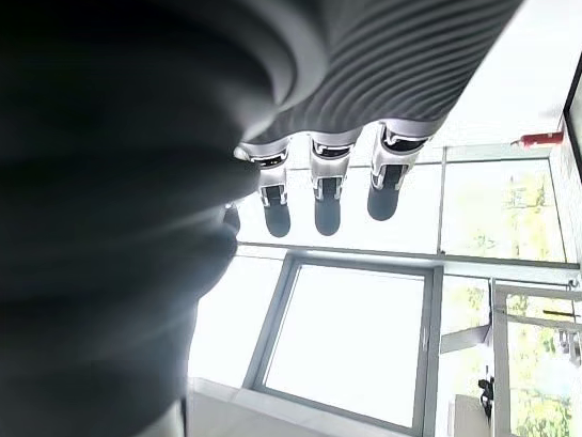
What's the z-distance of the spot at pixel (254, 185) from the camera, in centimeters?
8.2
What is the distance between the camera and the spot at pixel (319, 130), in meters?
0.109
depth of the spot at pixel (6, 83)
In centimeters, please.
4.8
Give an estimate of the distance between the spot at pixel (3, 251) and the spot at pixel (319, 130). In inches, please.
3.4
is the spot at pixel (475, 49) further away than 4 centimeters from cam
Yep.
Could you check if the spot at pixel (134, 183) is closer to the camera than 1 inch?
Nope.
